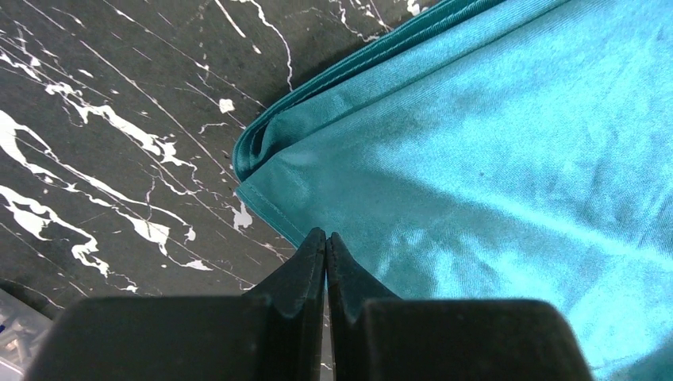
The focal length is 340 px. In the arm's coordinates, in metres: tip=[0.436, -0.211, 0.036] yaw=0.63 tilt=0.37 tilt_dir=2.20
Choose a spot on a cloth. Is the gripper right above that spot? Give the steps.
Cloth: pixel (471, 148)
Going straight down, the gripper lands at: (325, 213)
Gap right in the image ≈ 0.063 m
Gap up in the image ≈ 0.033 m
Image right, in the arm's axes = (cos(yaw), sin(yaw)) = (cos(0.63), sin(0.63)) = (0.808, 0.589)
Image up, in the arm's axes = (-sin(yaw), cos(yaw)) = (-0.589, 0.808)
Move = gap right × image right + gap up × image up = 0.063 × (0.808, 0.589) + 0.033 × (-0.589, 0.808) = (0.031, 0.064) m
Goal = tip + move = (0.436, -0.211) + (0.031, 0.064) = (0.467, -0.147) m
Length of the move = √(0.031² + 0.064²) = 0.071 m
Lined up (within 0.02 m)? 0.071 ≥ 0.02, so no
